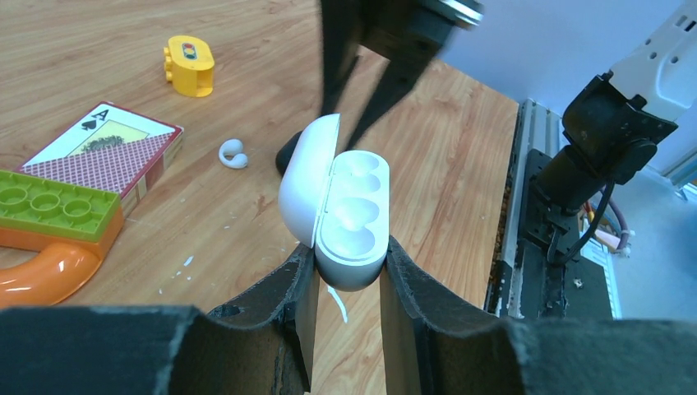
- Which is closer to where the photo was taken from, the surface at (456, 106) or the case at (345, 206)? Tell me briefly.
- The case at (345, 206) is nearer the lens.
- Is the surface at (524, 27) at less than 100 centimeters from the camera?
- Yes
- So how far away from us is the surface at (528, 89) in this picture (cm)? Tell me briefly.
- Depth: 67.3 centimeters.
